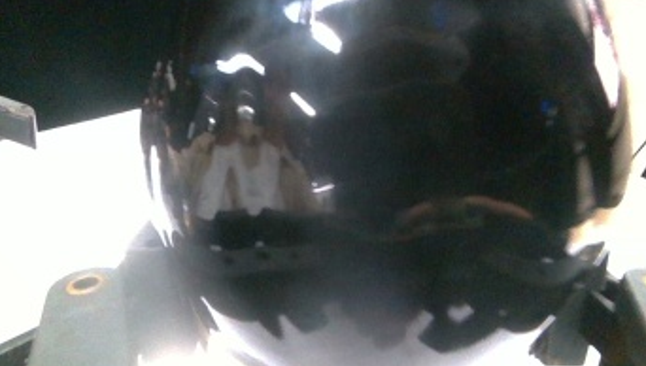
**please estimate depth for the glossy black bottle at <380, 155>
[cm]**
roughly 4.9 centimeters

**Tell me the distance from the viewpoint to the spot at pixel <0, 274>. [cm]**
roughly 24.8 centimeters

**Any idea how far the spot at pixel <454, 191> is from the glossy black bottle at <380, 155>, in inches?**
roughly 0.4 inches

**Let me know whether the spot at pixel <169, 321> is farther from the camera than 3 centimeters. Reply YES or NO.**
YES

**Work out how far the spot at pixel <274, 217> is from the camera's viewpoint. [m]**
roughly 0.052 meters

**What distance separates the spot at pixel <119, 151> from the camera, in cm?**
roughly 37.7 centimeters

